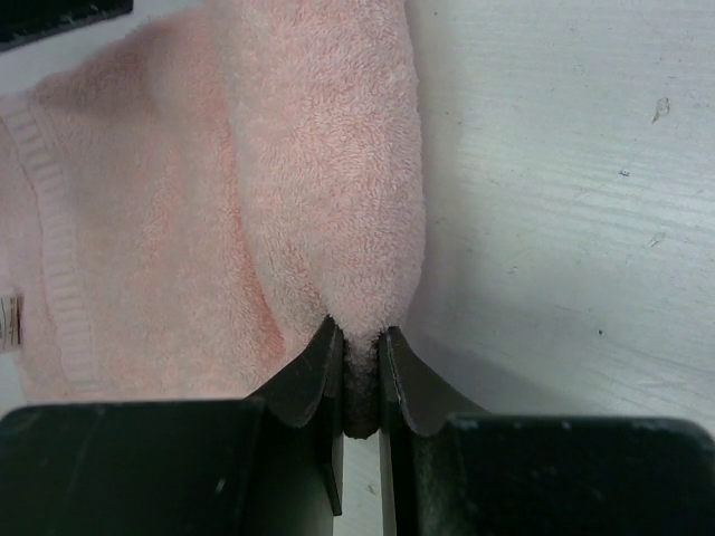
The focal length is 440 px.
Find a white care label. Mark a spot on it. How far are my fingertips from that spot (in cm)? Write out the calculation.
Where the fingertips would meet: pixel (362, 327), depth ≈ 14.9 cm
White care label: pixel (8, 302), depth ≈ 23.5 cm
Ahead = object depth − fingertip depth = 23.5 − 14.9 = 8.6 cm
Right of the fingertips ≈ -19.2 cm
Down from the fingertips ≈ -0.3 cm
Straight-line distance = √(ahead² + right² + down²) = √(8.6² + (-19.2)² + (-0.3)²) = 21.0 cm
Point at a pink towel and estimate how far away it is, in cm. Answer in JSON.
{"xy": [212, 184], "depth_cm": 16.8}
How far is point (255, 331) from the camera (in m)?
0.162
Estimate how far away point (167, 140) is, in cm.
18.0
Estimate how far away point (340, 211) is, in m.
0.125
